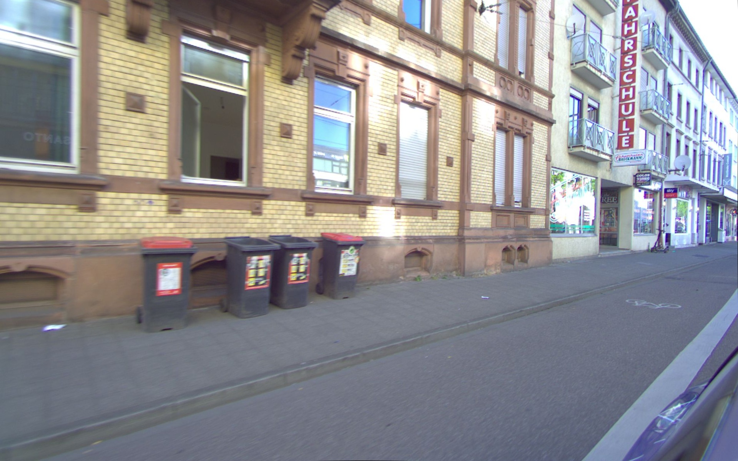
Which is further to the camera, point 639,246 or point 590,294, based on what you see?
point 639,246

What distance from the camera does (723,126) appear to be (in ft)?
107

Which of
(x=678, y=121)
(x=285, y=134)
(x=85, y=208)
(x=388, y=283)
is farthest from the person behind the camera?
(x=678, y=121)

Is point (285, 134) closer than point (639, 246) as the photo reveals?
Yes

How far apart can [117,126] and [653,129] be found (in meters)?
24.2

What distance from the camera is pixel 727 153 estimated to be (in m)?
33.5

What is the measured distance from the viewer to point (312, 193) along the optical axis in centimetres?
673

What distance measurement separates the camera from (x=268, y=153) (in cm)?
632

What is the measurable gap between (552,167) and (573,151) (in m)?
1.74

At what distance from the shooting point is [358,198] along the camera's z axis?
7417 millimetres

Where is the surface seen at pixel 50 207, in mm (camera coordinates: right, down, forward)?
(-3724, -217, 4535)

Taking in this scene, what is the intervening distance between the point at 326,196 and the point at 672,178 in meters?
24.5

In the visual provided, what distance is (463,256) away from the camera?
30.9 ft

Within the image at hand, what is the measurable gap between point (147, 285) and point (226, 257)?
1.33 m

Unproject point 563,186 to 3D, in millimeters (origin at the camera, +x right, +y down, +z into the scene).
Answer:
(7386, -1415, 14143)

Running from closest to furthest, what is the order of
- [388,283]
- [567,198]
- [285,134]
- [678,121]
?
[285,134] → [388,283] → [567,198] → [678,121]

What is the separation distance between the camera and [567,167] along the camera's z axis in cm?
1375

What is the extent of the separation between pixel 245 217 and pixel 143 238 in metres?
1.54

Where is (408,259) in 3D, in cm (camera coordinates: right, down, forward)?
(101, 74, 868)

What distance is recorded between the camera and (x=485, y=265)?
9867mm

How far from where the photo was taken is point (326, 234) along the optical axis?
261 inches

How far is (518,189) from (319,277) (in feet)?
24.5

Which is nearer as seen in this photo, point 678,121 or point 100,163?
point 100,163
